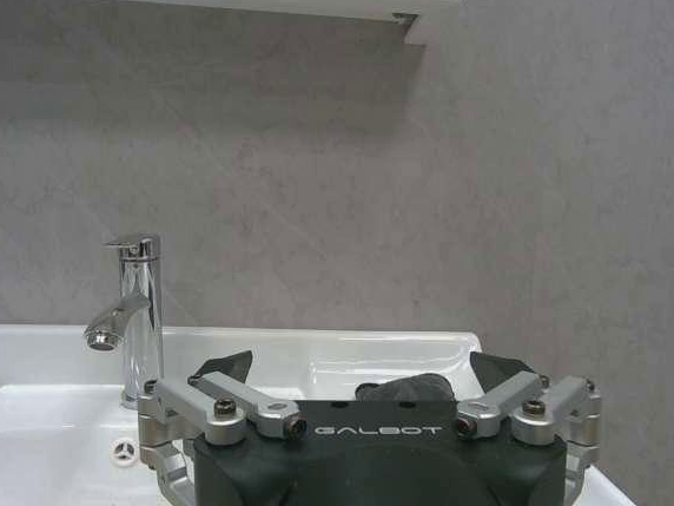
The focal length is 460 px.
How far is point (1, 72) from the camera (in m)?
0.531
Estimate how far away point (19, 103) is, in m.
0.536
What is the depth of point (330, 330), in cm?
59.7
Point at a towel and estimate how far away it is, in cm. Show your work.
Pixel: (405, 389)
Endpoints: (358, 387), (451, 387)
Span in pixels = 451 - 358 = 93 px
True span ≈ 10.6 cm
Distance from the camera = focal length × true span / span in pixels = 460 × 10.6 / 93 = 52.4 cm
